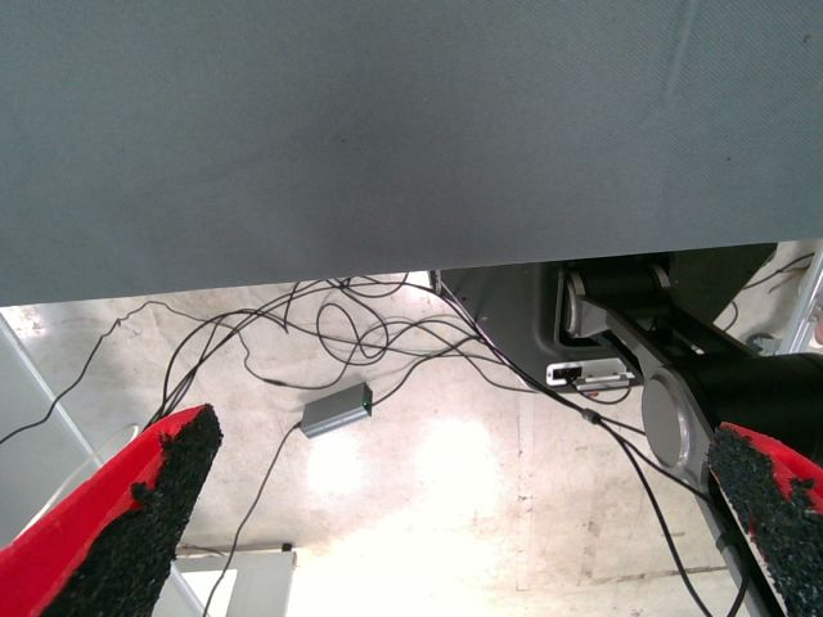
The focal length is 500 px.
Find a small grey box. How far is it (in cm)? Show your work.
Pixel: (347, 405)
Edge pixels: (301, 423), (370, 397)
Size in the image = √((370 − 301)² + (423 − 397)²) = 74 px
Real size ≈ 23.2 cm
Depth = focal length × real size ÷ size in the image = 500 × 23.2 ÷ 74 = 156.8 cm
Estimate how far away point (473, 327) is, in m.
0.980
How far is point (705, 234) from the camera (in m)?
0.226
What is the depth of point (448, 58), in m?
0.182
